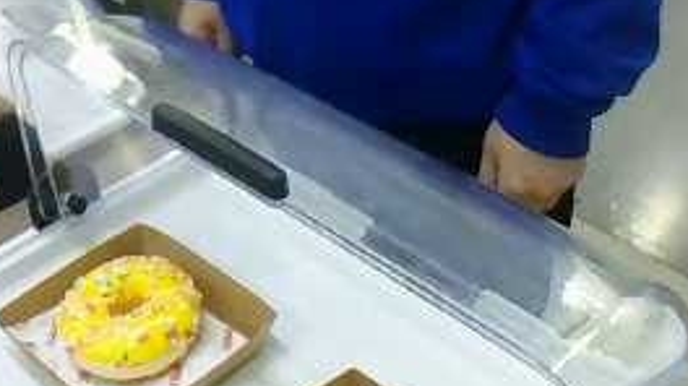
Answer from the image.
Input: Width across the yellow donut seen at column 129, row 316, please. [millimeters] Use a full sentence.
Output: A gripper closing on the yellow donut seen at column 129, row 316 needs an opening of about 92 millimeters.
